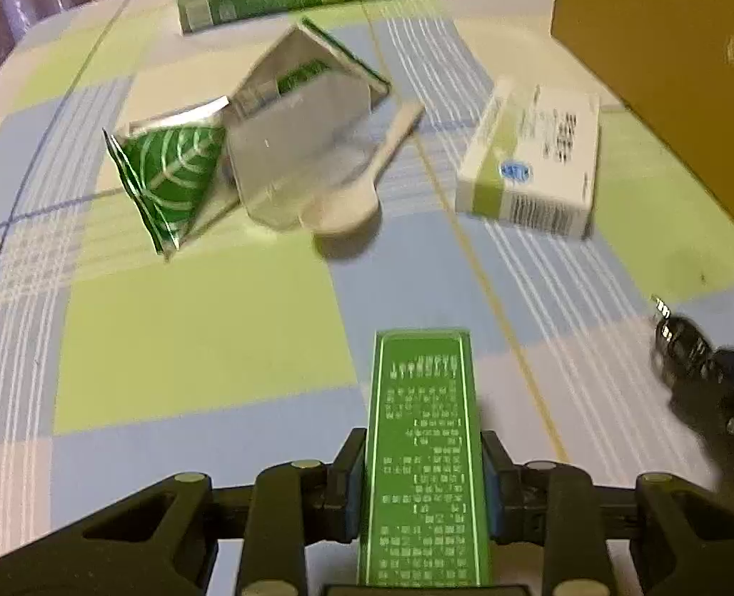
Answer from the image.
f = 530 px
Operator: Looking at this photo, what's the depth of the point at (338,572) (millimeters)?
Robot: 168 millimeters from the camera.
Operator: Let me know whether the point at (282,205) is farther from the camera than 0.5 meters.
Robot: Nope.
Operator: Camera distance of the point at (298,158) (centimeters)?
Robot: 29.4 centimeters.
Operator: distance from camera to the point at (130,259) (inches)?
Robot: That's 10.9 inches.
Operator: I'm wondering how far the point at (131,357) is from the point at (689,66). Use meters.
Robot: approx 0.354 meters
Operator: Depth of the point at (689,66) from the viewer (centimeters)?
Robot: It's 26.5 centimeters away.
